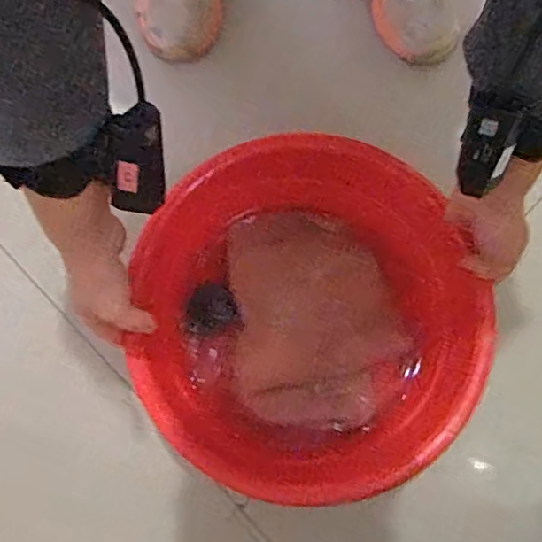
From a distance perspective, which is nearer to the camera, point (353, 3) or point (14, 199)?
point (353, 3)

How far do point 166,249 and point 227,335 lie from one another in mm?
116

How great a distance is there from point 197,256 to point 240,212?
6.8 centimetres

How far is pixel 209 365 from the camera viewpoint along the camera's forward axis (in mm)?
631

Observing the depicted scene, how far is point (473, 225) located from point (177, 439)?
12.80 inches

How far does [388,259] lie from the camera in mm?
632

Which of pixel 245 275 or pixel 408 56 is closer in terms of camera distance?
pixel 245 275

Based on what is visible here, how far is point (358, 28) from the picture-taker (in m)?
0.743

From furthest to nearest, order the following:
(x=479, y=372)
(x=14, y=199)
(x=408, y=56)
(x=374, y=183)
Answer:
(x=14, y=199), (x=408, y=56), (x=374, y=183), (x=479, y=372)

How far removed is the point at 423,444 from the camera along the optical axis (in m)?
0.527

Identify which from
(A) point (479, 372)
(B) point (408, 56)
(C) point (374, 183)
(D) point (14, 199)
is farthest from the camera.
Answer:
(D) point (14, 199)

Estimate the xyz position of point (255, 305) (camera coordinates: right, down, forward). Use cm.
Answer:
(-1.7, 3.8, 64.9)

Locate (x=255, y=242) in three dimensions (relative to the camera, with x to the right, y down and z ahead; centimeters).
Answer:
(-1.8, -3.3, 65.2)

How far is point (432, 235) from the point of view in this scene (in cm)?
58.5

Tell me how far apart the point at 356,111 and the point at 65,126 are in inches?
19.75

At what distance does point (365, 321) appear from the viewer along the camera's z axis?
640 millimetres

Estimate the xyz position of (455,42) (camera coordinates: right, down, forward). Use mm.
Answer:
(228, -283, 711)

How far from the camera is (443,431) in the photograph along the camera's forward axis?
0.524 m

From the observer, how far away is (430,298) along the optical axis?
60.5cm

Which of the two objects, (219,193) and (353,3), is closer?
(219,193)

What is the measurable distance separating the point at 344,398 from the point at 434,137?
0.367m

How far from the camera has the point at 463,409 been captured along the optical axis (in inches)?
20.76

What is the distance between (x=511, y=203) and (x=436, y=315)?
0.537ft
